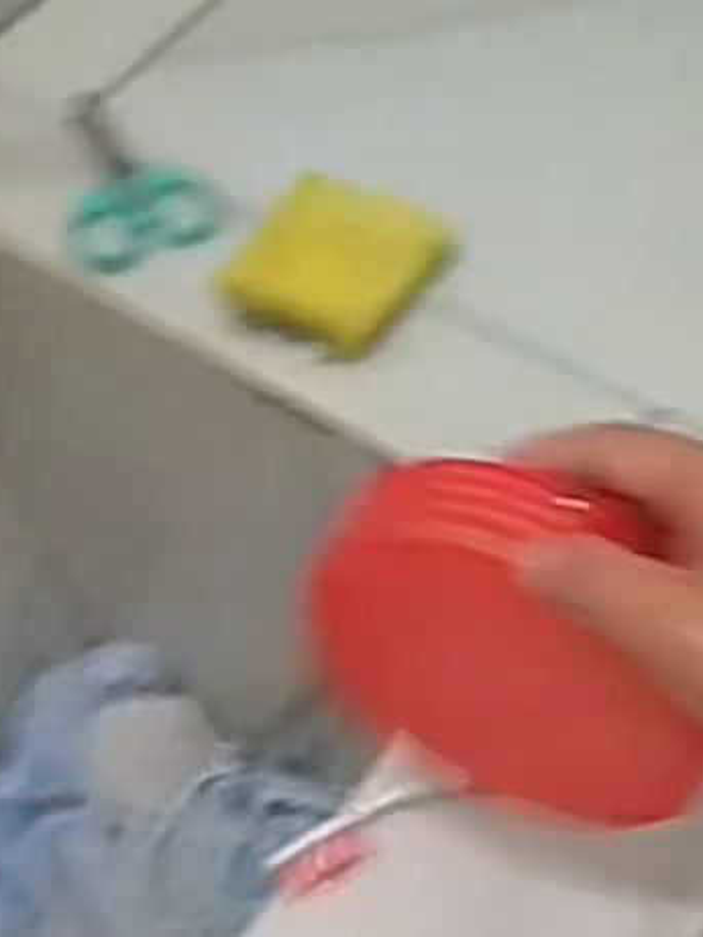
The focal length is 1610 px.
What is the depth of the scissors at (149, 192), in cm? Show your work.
Opposite edges: (99, 92), (99, 274)
Real span across the line of sight ~ 8.5 cm
Span in the image = 274 - 92 = 182 px
Depth = focal length * real span / span in the image = 1610 * 8.5 / 182 = 75.2 cm
